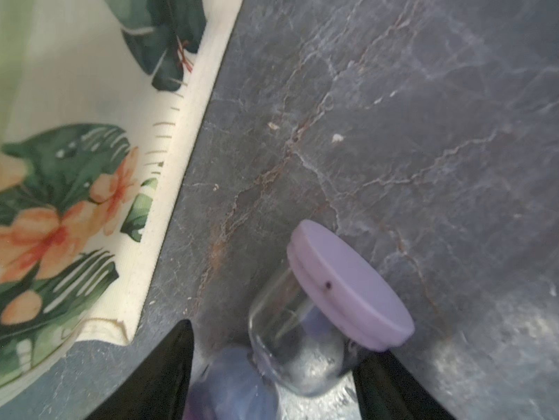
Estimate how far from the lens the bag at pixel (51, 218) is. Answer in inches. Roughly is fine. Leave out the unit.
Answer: 3
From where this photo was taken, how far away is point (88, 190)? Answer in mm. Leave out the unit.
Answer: 86
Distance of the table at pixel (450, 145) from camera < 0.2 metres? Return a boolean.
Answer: true
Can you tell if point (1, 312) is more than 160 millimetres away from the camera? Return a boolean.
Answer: false
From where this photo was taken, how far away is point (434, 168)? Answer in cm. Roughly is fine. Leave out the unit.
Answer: 9
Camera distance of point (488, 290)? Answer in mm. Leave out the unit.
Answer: 85
